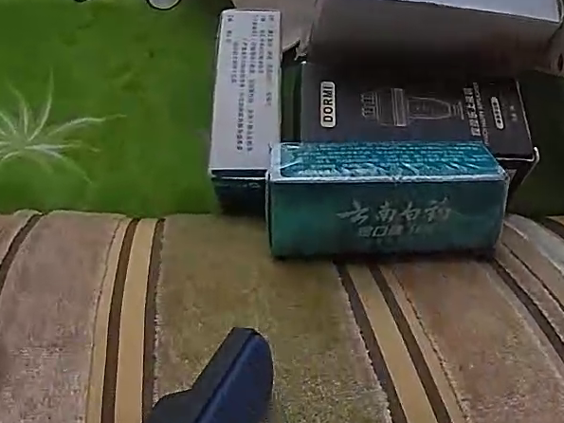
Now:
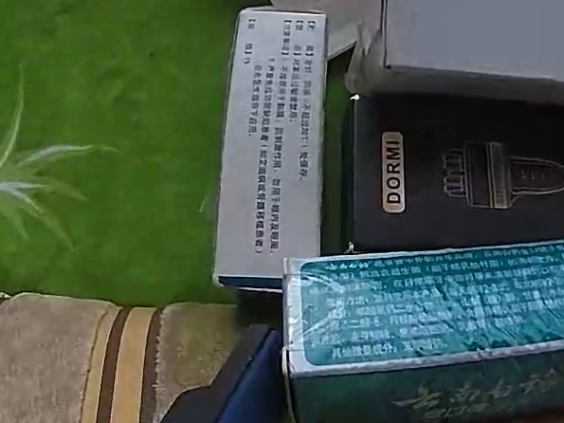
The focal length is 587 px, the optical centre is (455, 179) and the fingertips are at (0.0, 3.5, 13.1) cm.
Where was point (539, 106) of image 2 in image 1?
[428, 64]
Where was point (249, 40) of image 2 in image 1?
[229, 28]
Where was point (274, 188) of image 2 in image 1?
[249, 115]
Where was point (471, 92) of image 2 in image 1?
[380, 38]
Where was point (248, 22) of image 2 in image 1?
[228, 17]
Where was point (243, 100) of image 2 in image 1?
[226, 63]
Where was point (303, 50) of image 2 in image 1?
[266, 33]
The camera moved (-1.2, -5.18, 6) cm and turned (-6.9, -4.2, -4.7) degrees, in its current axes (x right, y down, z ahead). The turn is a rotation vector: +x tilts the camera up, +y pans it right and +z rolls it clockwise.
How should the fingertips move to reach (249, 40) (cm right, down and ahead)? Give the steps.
In image 1: (229, 28)
Lens distortion: too large to triangulate
Depth by eye ≈ 14.2 cm
Right of the camera ≈ -5.3 cm
Down from the camera ≈ -3.6 cm
From the fingertips = (right, down, depth) − fingertips = (-5.3, -3.6, 14.2) − (0.0, 3.5, 13.1) = (-5.3, -7.1, 1.1) cm
Between the fingers? no
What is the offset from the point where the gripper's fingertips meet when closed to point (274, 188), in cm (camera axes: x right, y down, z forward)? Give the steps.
In image 1: (249, 115)
Lens distortion: small
Without the rotation = (249, 115) rotated by (6.9, 4.2, 4.7) degrees = (301, 29)
Shift in y = 29 − 188 = -159 px
Pixels from centre = 29 − 179 = -150 px
Depth = (focal length × move down − pixels from centre × move ahead) ÷ shift = (587 × (-5.18) − (-150) × 6) ÷ (-159) = (-3040.66 − (-900)) ÷ (-159) = -2140.66 ÷ (-159) = 13.5 cm
Right of the camera = (x − centre x) × depth ÷ focal length = (274 − 455) × 13.5 ÷ 587 = -4.2 cm
Down from the camera = (y − centre y) × depth ÷ focal length = (188 − 179) × 13.5 ÷ 587 = 0.2 cm
From the fingertips = (right, down, depth) − fingertips = (-4.2, 0.2, 13.5) − (0.0, 3.5, 13.1) = (-4.2, -3.3, 0.4) cm
Between the fingers? no
